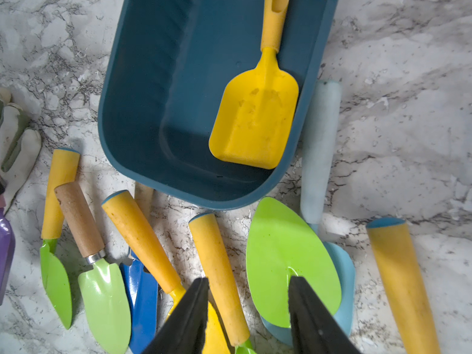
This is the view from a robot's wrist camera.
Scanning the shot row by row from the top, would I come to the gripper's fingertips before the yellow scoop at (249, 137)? No.
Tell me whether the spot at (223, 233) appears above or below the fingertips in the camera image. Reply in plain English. The spot at (223, 233) appears above the fingertips in the camera image.
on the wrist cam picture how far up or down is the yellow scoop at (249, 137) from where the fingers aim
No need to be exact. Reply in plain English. Aligning the fingers with the yellow scoop at (249, 137), as seen in the wrist camera, takes a vertical move of 0.04 meters up.
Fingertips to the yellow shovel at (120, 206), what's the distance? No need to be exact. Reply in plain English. The gap from the gripper tips to the yellow shovel at (120, 206) is around 0.15 meters.
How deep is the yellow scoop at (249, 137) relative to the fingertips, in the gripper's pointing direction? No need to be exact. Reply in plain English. Moving straight along its axis, the tool tip reaches the level of the yellow scoop at (249, 137) after 0.11 meters.
